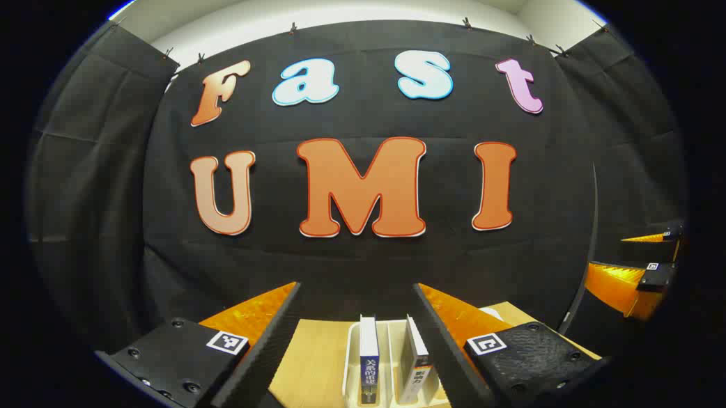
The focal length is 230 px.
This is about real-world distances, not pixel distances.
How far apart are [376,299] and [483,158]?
2.126 feet

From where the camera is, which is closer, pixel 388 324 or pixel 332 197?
pixel 388 324

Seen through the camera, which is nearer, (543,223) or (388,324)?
(388,324)

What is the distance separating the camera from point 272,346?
0.256 ft

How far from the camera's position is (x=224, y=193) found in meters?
0.691

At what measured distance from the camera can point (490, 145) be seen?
2.082 ft

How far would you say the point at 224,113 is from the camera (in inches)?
26.37

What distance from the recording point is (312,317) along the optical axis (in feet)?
2.408

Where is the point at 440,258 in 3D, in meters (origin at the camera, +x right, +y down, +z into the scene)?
(0.256, 0.205, 0.682)

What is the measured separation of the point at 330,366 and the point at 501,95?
1.158m

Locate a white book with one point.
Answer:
[412, 370]

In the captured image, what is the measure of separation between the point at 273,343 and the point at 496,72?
1.019 metres

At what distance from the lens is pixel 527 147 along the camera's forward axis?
0.633m

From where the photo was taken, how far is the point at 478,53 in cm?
60.9

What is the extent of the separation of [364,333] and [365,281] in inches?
12.33

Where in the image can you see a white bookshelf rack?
(352, 368)

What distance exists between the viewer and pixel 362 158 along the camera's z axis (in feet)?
2.137

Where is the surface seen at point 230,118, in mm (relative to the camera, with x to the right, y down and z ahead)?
(-495, -365, 669)

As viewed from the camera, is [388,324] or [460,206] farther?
[460,206]
